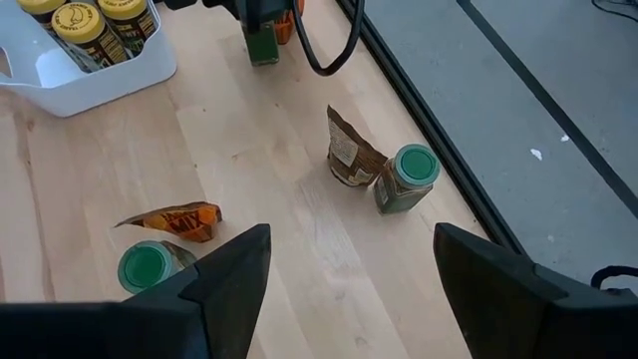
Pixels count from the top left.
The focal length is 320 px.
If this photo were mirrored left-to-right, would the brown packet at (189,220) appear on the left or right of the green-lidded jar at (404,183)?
right
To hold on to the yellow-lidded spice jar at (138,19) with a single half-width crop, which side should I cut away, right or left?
right
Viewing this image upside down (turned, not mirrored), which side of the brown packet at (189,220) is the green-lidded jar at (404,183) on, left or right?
left
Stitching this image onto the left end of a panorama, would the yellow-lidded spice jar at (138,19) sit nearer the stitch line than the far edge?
no
